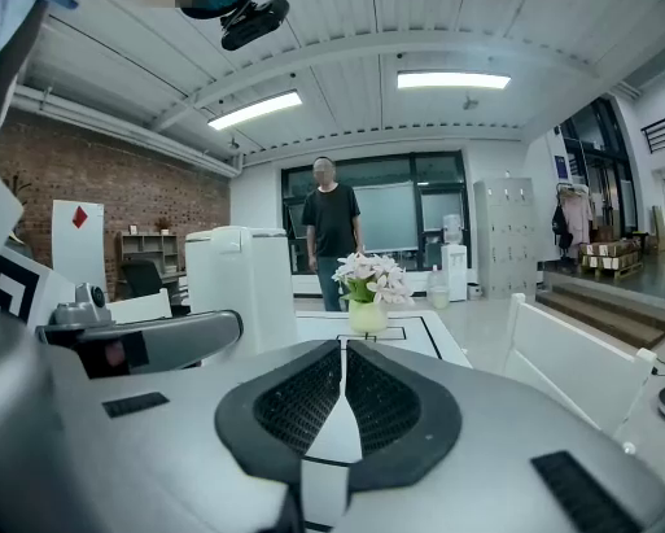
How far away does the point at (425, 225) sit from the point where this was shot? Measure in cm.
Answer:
324.0
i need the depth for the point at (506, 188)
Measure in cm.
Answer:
211.9
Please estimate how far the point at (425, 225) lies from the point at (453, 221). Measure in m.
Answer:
0.770
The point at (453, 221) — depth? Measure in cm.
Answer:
247.8
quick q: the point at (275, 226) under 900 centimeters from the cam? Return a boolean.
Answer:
True
